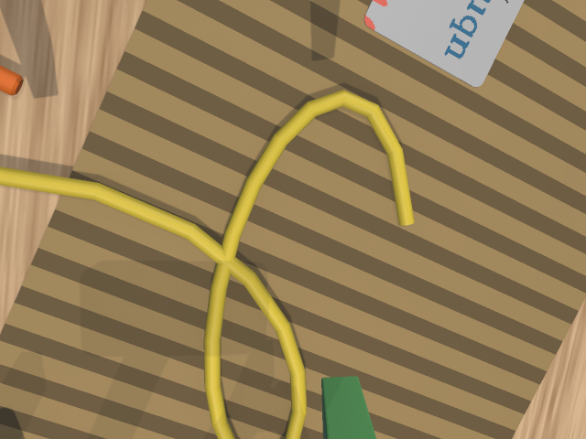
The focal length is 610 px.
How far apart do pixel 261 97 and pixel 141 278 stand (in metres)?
0.080

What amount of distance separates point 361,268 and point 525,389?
0.318 feet

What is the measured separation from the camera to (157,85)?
215 millimetres

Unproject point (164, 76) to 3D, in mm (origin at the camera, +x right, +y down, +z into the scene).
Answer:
(-45, -50, 215)

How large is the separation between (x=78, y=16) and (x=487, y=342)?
0.671ft

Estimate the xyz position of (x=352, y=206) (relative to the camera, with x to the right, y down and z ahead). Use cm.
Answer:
(2.3, -0.5, 23.6)

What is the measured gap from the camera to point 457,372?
259mm

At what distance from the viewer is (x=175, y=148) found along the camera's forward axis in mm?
220

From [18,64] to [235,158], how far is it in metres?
0.079

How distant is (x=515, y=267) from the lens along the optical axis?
0.834 feet

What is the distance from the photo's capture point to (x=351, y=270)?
24.1 centimetres

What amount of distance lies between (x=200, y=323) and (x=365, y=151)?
0.092m

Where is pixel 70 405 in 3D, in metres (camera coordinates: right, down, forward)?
(-0.083, 0.070, 0.231)

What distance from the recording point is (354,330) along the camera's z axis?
0.246 meters

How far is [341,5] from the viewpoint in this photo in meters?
0.221

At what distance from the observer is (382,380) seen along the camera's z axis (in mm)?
253

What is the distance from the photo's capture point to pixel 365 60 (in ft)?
0.744
